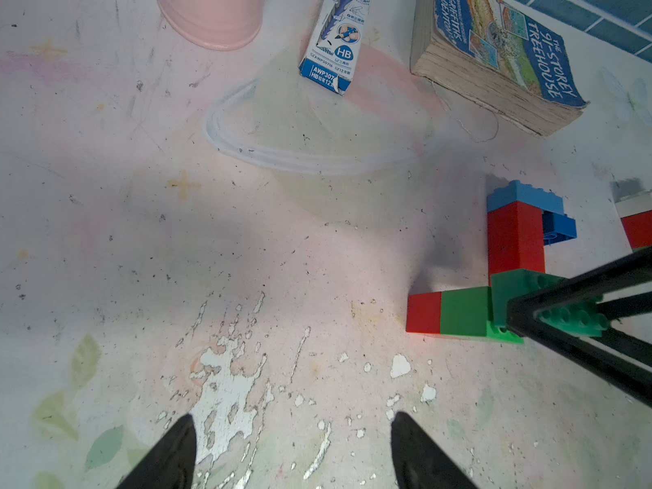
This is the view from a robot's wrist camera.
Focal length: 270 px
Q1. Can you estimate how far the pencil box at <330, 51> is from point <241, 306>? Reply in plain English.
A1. The 3D distance between point <241, 306> and the pencil box at <330, 51> comes to 23.8 centimeters.

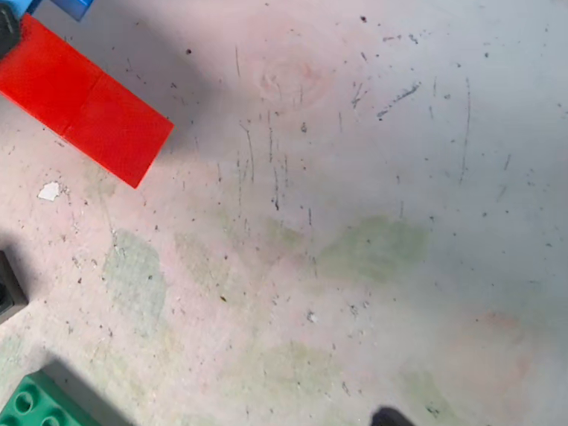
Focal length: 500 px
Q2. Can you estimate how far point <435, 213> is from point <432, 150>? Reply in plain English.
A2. The 3D distance between point <432, 150> and point <435, 213> comes to 3.0 centimeters.

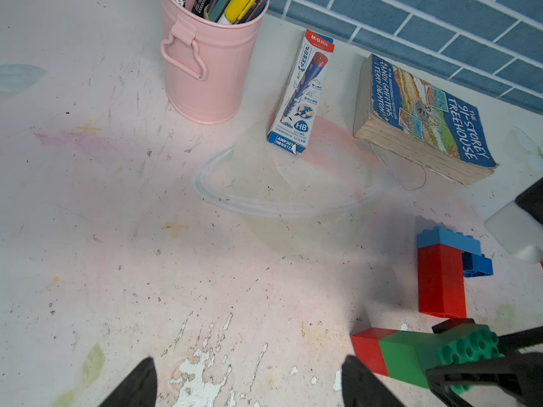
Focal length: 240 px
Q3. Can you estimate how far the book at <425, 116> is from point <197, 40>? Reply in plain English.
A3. The 3D distance between point <197, 40> and the book at <425, 116> comes to 33.5 centimeters.

